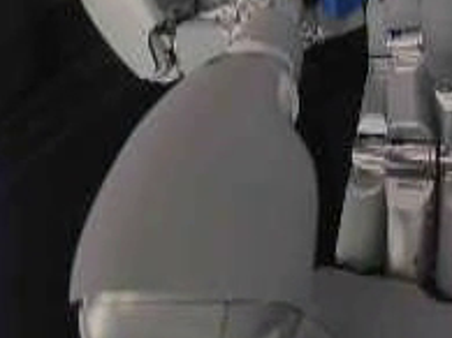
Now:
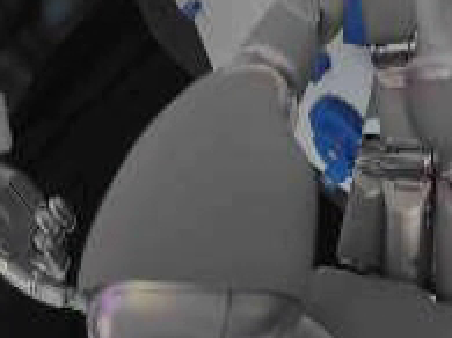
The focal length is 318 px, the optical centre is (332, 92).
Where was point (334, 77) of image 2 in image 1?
out of view
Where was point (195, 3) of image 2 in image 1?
out of view
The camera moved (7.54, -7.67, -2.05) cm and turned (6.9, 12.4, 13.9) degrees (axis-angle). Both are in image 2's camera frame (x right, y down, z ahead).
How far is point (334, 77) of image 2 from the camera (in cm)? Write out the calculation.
In image 1: out of view, so can't triangulate
Depth by eye ~ 20.7 cm
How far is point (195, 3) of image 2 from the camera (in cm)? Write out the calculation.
In image 1: out of view, so can't triangulate
Depth by eye ~ 26.8 cm
